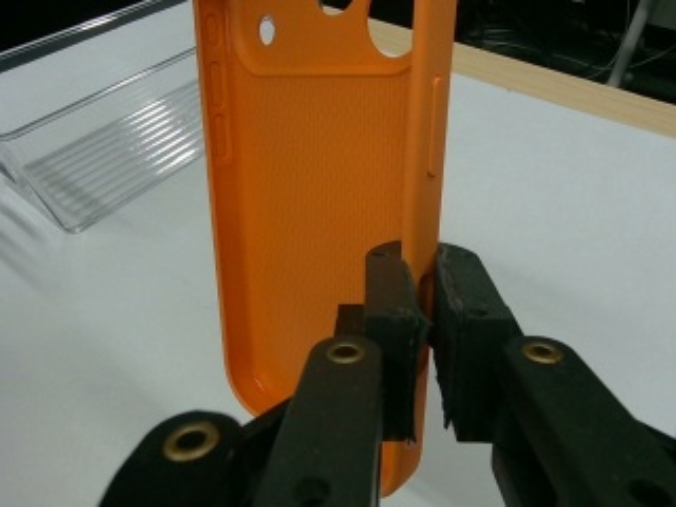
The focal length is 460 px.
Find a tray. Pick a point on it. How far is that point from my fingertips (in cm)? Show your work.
Where the fingertips would meet: at (415, 279), depth ≈ 11.2 cm
Tray: at (72, 108), depth ≈ 25.2 cm
Forward = object depth − fingertip depth = 25.2 − 11.2 = 14.0 cm
Right of the fingertips ≈ -17.8 cm
Down from the fingertips ≈ -8.6 cm
Distance = √(forward² + right² + down²) = √(14.0² + (-17.8)² + (-8.6)²) = 24.2 cm
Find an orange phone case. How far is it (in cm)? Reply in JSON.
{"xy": [326, 110], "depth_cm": 10.0}
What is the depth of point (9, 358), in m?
0.230
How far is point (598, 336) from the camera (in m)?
0.235
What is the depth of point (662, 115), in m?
0.410
